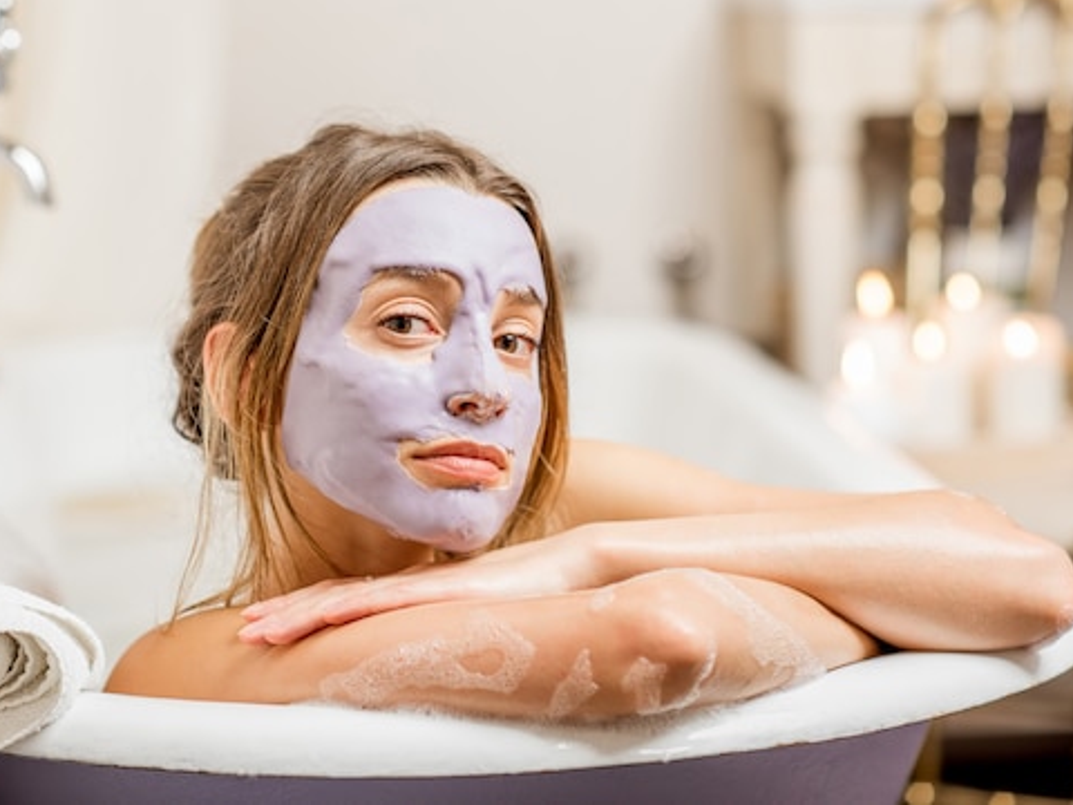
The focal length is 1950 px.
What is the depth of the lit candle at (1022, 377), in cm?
254.5
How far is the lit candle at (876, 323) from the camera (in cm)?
259.0
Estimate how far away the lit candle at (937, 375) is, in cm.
253.7
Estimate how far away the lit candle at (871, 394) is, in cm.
254.5
